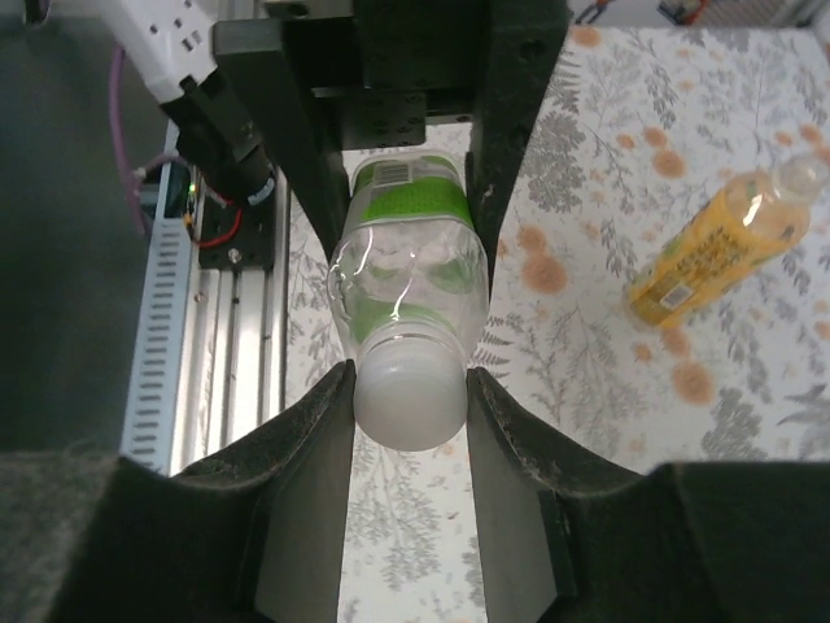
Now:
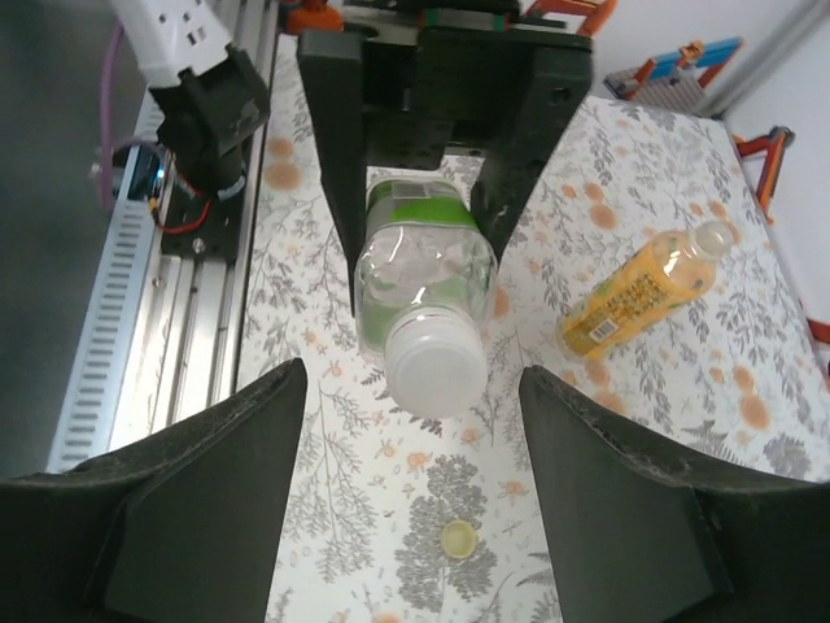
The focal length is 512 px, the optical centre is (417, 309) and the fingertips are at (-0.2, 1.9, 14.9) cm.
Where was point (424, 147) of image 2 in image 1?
[402, 123]
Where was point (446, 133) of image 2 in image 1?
[421, 105]
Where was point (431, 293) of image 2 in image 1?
[409, 304]
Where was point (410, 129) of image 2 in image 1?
[378, 107]
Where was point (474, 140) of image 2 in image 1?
[458, 106]
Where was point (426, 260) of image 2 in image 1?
[400, 264]
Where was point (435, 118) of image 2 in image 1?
[402, 92]
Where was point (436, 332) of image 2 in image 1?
[403, 362]
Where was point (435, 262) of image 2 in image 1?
[410, 266]
